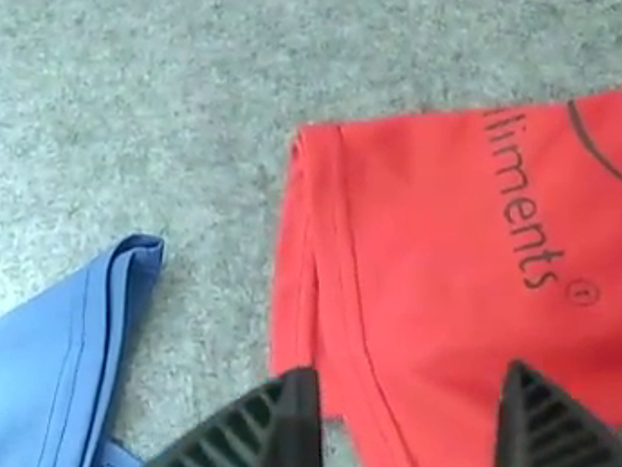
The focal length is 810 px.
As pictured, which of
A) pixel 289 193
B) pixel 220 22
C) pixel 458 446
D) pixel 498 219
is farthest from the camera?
pixel 220 22

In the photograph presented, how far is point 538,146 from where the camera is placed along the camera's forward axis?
1.065 feet

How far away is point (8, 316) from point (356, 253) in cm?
15.1

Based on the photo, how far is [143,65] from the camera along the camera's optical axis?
15.48 inches

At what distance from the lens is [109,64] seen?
39.8 cm

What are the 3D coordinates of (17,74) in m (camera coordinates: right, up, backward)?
(-0.141, 0.076, -0.407)

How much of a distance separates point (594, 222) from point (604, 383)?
0.06 metres

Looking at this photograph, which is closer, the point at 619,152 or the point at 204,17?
the point at 619,152

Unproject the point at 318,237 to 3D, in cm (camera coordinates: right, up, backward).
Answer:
(0.3, -0.1, -33.1)

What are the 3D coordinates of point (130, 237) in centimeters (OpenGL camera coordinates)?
(-7.4, -0.2, -34.0)

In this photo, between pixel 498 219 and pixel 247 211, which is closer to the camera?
pixel 498 219

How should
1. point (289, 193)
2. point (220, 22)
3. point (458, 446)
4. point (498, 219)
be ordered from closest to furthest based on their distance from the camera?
point (458, 446) < point (498, 219) < point (289, 193) < point (220, 22)

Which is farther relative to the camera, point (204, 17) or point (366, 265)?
point (204, 17)

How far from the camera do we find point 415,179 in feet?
1.09

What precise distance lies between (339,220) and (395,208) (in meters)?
0.02

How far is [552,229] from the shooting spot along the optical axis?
0.31m

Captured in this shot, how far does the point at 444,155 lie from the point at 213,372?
130 mm

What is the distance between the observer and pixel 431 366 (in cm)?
29.0

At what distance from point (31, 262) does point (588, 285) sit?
23.7cm

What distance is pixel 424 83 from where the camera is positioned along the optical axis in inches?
14.10

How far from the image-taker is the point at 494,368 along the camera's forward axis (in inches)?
11.21

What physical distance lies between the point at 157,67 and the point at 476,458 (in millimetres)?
231

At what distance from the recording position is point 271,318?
1.091 ft
